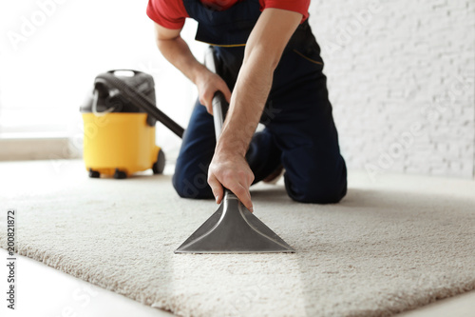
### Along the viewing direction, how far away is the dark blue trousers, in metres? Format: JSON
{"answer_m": 2.55}

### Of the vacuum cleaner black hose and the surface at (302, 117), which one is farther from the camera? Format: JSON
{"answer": "vacuum cleaner black hose"}

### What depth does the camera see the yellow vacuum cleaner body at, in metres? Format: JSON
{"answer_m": 3.12}

